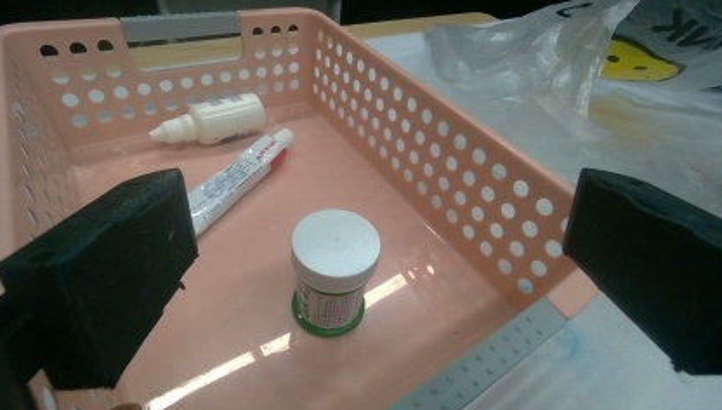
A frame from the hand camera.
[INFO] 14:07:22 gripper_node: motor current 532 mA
Distance of the jar at (334, 264) from camera < 10cm? Reply YES or NO.
Answer: NO
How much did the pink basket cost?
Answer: Can't tell from the photo.
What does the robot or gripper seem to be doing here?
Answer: It seems to be reaching into a basket to pick up one of the small items.
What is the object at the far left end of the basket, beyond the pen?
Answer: It is a small white squeeze bottle with a pointed tip.
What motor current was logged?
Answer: 532 mA
